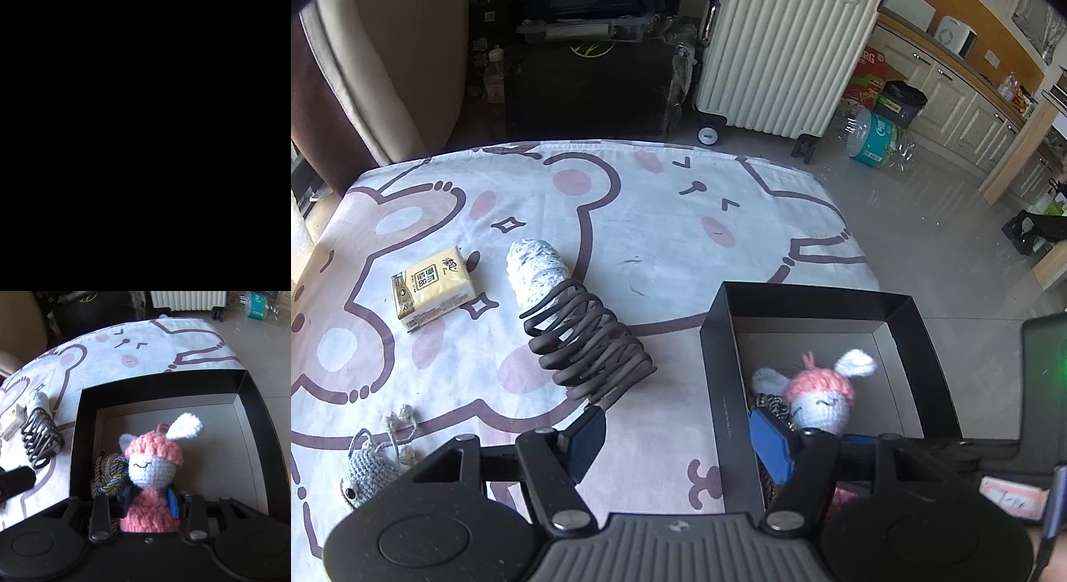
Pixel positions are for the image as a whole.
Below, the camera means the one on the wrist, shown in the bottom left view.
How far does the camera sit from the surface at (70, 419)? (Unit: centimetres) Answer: 25.8 centimetres
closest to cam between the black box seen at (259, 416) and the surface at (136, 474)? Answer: the surface at (136, 474)
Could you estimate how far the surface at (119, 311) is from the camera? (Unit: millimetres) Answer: 547 millimetres
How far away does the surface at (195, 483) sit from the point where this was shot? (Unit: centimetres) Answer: 18.3 centimetres
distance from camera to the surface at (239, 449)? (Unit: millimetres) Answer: 189 millimetres
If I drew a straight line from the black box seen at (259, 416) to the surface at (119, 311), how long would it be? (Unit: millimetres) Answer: 683 millimetres
